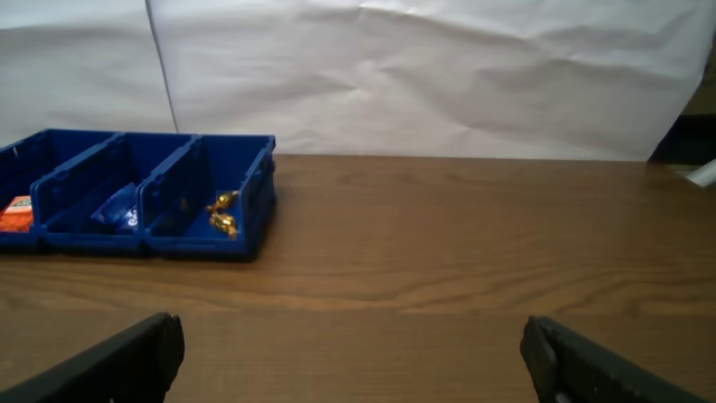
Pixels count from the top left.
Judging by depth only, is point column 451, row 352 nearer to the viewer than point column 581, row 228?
Yes.

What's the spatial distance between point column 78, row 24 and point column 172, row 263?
Approximately 396 millimetres.

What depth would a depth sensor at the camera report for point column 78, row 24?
Approximately 509 millimetres.

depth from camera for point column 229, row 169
Approximately 483 millimetres.

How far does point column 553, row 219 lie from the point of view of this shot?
Approximately 464 millimetres.

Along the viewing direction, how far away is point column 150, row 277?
Approximately 355 millimetres.

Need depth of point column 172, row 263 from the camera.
Approximately 373 millimetres.

